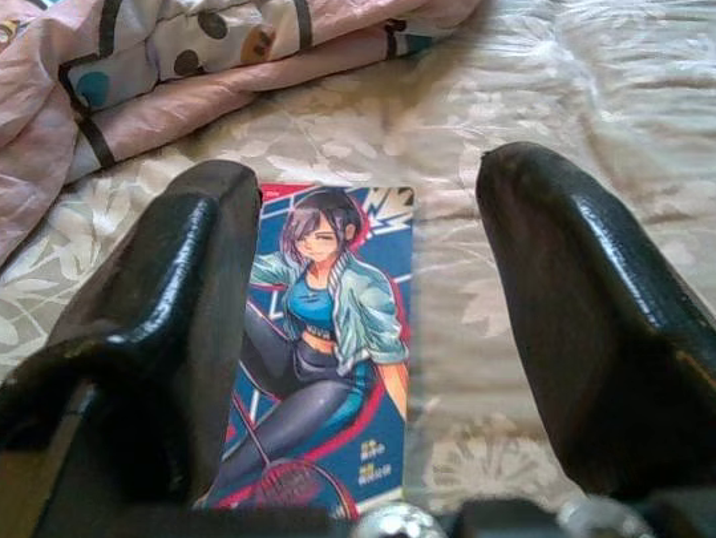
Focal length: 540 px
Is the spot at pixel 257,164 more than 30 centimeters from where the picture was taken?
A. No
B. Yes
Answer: B
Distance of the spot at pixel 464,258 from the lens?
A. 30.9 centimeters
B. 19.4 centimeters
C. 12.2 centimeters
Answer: A
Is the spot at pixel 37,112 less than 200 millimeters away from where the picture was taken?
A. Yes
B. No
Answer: B
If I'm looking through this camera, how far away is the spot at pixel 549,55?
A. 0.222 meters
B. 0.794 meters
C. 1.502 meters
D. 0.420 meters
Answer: D
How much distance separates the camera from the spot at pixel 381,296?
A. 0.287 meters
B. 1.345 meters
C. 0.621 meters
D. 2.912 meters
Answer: A
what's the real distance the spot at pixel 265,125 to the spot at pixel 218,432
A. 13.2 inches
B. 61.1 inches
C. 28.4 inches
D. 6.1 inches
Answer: A
